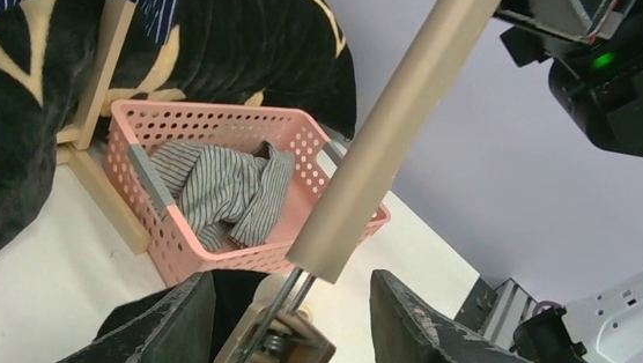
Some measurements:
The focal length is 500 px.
Query: Which of the pink basket located at (148, 187) and pixel (160, 125) is the camera farther from?
Result: Pixel (160, 125)
Query: Quick one: depth of pixel (163, 333)?
Result: Approximately 9.2 centimeters
Query: How far into the scene is the grey-white striped underwear located at (221, 187), counting from the camera?
Result: Approximately 55.4 centimeters
Query: Is pixel (363, 360) nearer the camera than pixel (430, 214), or is it the reverse?
Result: Pixel (363, 360)
Query: From where this photo was taken, how far away is pixel (403, 178)?
Result: Approximately 90.8 centimeters
Query: Pixel (90, 2) vs pixel (459, 232): is the first one nearer the camera?
Result: Yes
Query: what is distance between pixel (459, 232) and the pink basket located at (148, 187)
Result: Approximately 59.4 centimeters
